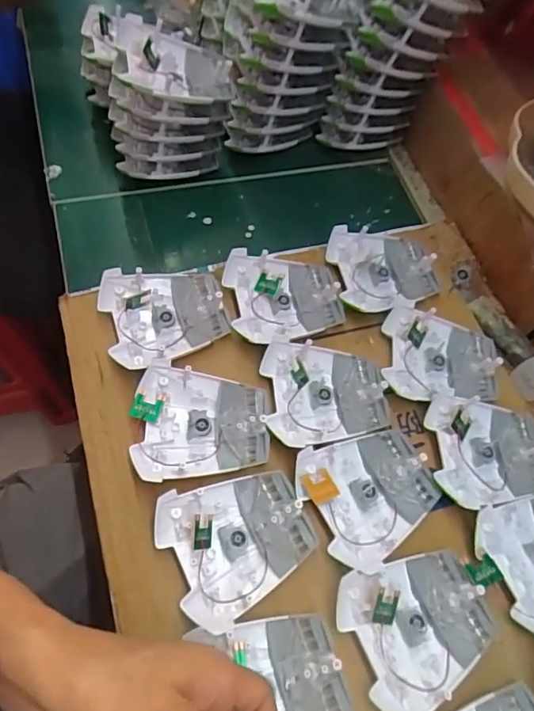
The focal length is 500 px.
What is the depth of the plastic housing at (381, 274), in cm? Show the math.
Edges: (325, 257), (435, 257)
Actual span ≈ 11.4 cm
Span in pixels = 435 − 325 = 110 px
Distance = focal length × actual span ÷ span in pixels = 500 × 11.4 ÷ 110 = 51.8 cm
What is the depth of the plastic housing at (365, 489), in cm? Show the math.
Edges: (309, 447), (377, 569)
Actual span ≈ 11.3 cm
Span in pixels = √((377 − 309)² + (569 − 447)²) = 140 px
Distance = focal length × actual span ÷ span in pixels = 500 × 11.3 ÷ 140 = 40.4 cm
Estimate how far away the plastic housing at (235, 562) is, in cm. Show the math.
Edges: (155, 547), (293, 491)
Actual span ≈ 11.3 cm
Span in pixels = √((293 − 155)² + (547 − 491)²) = 149 px
Distance = focal length × actual span ÷ span in pixels = 500 × 11.3 ÷ 149 = 37.9 cm
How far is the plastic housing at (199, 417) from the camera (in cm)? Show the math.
Edges: (129, 410), (267, 410)
Actual span ≈ 11.5 cm
Span in pixels = 267 − 129 = 138 px
Distance = focal length × actual span ÷ span in pixels = 500 × 11.5 ÷ 138 = 41.7 cm
